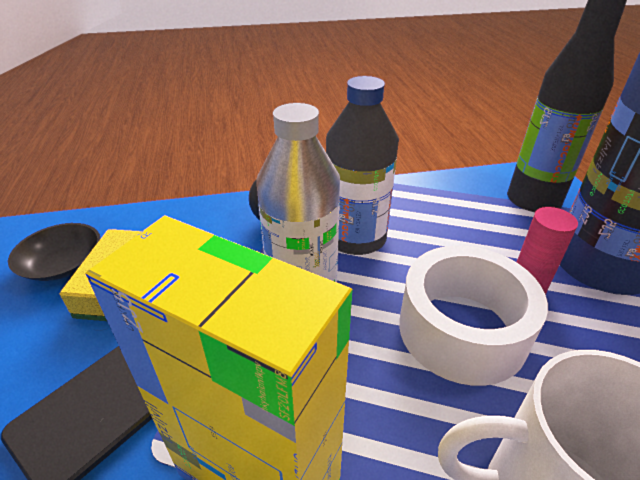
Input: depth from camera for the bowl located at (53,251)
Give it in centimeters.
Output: ~43.9 centimetres
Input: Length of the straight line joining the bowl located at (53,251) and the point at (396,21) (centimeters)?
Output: ~467.2 centimetres
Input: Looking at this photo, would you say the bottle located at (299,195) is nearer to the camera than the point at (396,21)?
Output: yep
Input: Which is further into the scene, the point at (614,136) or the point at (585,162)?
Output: the point at (585,162)
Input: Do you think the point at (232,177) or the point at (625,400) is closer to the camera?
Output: the point at (625,400)
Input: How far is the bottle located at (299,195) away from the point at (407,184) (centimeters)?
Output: ~26.8 centimetres
